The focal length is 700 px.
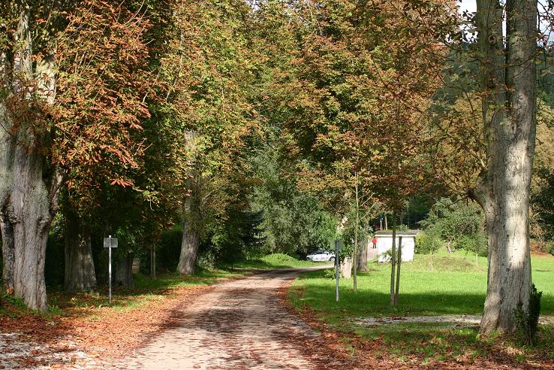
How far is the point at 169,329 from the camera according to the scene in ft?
52.7

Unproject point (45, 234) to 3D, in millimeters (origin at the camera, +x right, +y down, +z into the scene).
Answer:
(-5984, 1271, 18016)

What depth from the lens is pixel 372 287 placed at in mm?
29953

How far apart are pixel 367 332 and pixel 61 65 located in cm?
974

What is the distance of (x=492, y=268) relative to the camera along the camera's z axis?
1286 centimetres

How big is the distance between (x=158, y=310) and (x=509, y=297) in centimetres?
1129

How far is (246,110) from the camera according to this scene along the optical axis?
121ft

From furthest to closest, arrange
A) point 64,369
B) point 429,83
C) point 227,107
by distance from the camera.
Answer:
1. point 227,107
2. point 429,83
3. point 64,369

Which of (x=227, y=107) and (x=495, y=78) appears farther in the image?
(x=227, y=107)

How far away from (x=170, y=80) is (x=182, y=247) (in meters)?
18.5

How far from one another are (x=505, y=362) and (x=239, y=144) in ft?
81.5

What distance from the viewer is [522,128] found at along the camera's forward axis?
1274 centimetres

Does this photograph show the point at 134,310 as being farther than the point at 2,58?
Yes

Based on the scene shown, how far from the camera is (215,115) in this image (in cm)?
3141

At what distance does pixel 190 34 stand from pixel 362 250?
2308cm

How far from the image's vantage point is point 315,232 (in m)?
38.2

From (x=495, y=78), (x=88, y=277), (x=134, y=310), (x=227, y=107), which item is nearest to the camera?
(x=495, y=78)

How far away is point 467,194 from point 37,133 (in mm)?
9982

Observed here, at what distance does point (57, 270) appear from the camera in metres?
28.4

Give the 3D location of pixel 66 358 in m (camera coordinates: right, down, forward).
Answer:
(-3.46, 2.84, 11.46)

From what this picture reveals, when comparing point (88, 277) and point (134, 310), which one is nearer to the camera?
point (134, 310)

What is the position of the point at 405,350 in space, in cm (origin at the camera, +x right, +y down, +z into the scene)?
(223, 286, 1205)

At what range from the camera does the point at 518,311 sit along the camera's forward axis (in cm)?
1227
